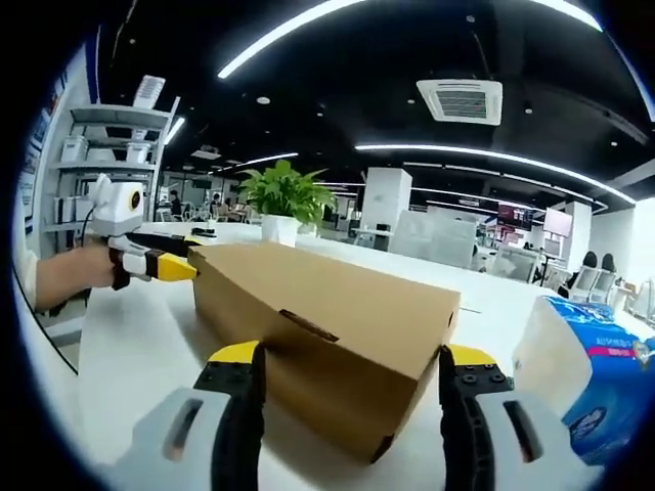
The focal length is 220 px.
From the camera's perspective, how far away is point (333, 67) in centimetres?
187.2

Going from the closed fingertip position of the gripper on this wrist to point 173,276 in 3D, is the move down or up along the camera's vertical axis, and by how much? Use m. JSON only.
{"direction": "up", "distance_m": 0.027}

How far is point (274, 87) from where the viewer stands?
2.308 meters

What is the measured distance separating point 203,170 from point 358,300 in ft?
21.797

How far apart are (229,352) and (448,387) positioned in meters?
0.104

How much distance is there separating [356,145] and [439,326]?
15.481 ft

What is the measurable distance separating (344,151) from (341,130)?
1.045m

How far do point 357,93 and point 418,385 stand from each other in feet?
10.529

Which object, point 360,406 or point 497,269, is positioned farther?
point 497,269

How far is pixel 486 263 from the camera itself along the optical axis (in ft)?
7.481

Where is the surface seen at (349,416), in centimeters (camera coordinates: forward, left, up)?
(8.9, -0.2, -8.9)

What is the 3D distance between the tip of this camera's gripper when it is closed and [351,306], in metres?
0.021

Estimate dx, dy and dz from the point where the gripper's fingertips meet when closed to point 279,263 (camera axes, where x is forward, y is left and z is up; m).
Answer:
(0.082, 0.077, 0.041)

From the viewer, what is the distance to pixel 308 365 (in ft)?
0.333

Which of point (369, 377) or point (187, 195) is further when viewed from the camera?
point (187, 195)

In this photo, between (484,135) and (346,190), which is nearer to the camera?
(484,135)

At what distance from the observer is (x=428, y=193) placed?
5684 mm

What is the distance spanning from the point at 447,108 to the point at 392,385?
2.954 meters

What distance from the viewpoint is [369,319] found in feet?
0.386

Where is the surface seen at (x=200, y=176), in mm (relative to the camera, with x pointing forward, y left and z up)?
(4868, 4149, 2089)

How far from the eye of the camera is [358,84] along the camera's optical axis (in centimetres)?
217.7

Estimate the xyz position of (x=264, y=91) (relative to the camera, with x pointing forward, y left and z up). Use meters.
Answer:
(2.387, 1.197, 2.342)

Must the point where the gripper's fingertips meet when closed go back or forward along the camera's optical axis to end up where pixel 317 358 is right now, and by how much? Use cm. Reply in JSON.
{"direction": "back", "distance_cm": 3.1}

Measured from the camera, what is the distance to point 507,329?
0.979 feet

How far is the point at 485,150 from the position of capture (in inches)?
119.88

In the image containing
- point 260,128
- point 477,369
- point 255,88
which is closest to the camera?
point 477,369

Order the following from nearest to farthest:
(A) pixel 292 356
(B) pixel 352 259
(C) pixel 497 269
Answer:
(A) pixel 292 356 < (B) pixel 352 259 < (C) pixel 497 269
